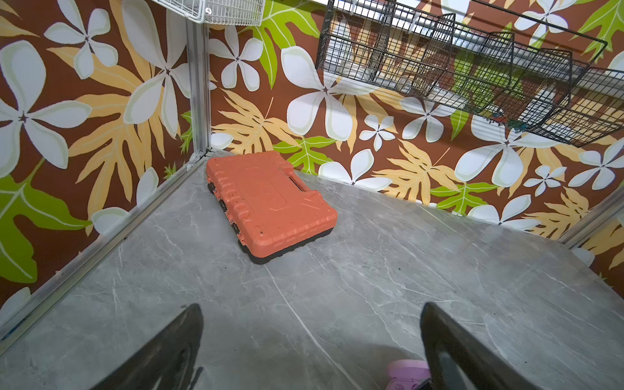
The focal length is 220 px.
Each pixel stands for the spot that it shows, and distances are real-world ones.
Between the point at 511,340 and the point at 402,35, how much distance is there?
23.54 inches

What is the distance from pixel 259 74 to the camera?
0.561m

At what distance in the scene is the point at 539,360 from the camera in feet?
1.204

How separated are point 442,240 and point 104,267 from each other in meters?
0.684

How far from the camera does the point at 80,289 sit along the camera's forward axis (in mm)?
292

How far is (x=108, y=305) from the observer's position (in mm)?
285

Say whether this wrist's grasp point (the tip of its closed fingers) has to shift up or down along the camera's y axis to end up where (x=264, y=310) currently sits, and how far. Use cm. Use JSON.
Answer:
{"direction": "down", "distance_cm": 11.3}

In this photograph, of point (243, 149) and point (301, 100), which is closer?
point (301, 100)

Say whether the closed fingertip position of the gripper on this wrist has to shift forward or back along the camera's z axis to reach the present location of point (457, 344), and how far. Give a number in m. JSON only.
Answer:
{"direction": "back", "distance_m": 0.021}

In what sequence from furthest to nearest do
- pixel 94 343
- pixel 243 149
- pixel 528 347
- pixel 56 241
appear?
pixel 243 149 → pixel 528 347 → pixel 56 241 → pixel 94 343

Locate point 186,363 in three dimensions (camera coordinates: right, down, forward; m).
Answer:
(-0.047, 0.061, 0.083)

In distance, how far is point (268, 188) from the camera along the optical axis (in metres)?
0.457

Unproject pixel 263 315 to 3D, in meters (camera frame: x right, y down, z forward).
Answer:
(-0.069, 0.167, 0.320)

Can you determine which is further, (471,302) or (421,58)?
(421,58)

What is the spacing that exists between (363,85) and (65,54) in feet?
1.746

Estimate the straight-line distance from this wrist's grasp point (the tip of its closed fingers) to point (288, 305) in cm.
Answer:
27.2

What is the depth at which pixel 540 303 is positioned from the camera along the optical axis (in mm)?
469

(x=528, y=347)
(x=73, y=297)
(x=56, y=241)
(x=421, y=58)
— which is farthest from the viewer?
(x=421, y=58)

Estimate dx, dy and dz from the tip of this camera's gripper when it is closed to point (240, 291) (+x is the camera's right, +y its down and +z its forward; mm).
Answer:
(-108, 92, 244)

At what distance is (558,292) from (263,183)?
0.719m

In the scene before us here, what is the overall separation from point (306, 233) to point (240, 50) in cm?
45.0

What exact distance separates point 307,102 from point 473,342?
0.585m

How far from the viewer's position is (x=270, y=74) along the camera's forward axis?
1.836 feet

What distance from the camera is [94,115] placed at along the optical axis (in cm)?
33.4

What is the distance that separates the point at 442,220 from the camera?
0.635 meters

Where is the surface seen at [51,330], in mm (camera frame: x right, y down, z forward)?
(-301, 149, 254)

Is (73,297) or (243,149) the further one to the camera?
(243,149)
